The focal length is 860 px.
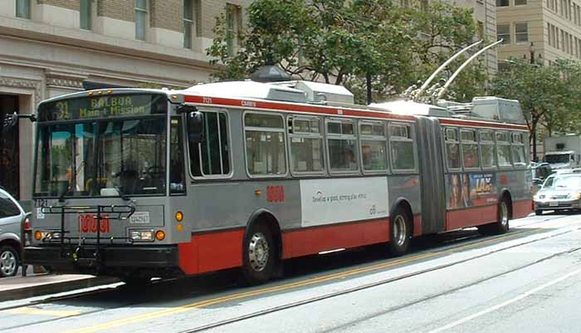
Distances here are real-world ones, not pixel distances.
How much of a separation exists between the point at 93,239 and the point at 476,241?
475 inches

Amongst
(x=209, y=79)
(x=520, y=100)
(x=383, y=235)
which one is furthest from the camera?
(x=520, y=100)

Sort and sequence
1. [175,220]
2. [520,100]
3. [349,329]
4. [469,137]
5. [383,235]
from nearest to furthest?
[349,329] → [175,220] → [383,235] → [469,137] → [520,100]

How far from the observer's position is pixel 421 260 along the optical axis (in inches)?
674

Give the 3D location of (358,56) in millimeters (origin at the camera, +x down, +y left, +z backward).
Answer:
(-2942, -1816, -23031)

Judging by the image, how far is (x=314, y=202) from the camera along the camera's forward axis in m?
15.1

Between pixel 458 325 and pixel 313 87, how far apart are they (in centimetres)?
732

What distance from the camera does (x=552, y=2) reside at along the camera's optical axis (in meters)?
76.4

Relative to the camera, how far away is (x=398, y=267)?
15.8 m

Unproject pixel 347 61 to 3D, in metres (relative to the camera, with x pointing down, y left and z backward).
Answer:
(-2.83, -1.53, -23.03)

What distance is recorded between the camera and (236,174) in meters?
13.2

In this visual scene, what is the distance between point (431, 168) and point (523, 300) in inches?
334

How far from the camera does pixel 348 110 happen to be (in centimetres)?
1645

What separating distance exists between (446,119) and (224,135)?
367 inches

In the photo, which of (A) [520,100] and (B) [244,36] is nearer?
(B) [244,36]

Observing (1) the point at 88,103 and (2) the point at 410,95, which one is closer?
(1) the point at 88,103

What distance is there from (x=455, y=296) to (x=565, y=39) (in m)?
72.6

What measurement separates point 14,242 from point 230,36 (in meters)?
12.5

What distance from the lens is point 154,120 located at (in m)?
12.0

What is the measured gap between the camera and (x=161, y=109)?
11977 millimetres

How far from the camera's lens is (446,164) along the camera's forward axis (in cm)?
2061

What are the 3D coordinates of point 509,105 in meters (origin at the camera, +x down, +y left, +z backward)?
(-1.76, -6.37, -24.97)
